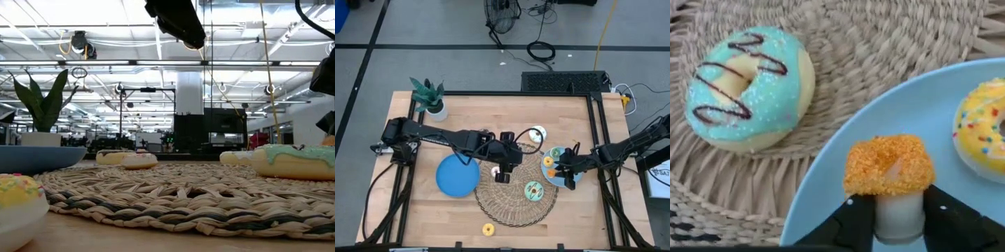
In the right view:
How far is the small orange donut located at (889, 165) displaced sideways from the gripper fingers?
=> 0.005 m to the left.
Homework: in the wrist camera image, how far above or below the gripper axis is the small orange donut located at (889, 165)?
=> 0.015 m up.
